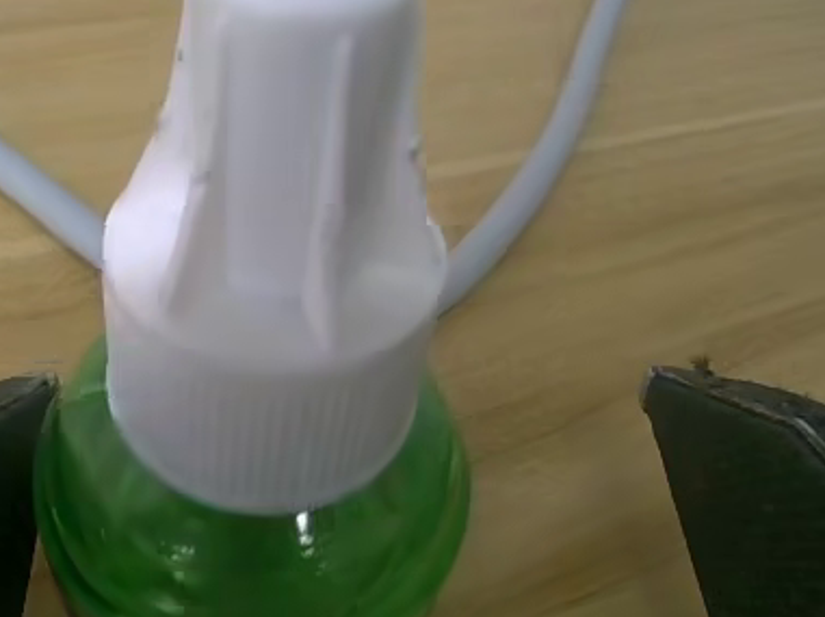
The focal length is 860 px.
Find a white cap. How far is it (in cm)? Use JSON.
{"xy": [276, 254], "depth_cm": 5.8}
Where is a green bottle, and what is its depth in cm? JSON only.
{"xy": [256, 481], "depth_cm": 7.2}
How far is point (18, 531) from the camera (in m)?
0.079
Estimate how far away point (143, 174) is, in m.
0.063
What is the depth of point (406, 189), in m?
0.059
